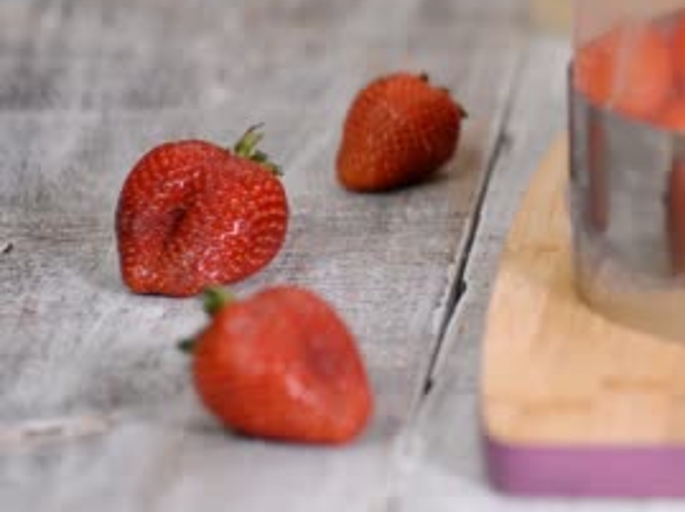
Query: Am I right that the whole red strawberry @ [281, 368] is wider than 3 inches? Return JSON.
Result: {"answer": false}
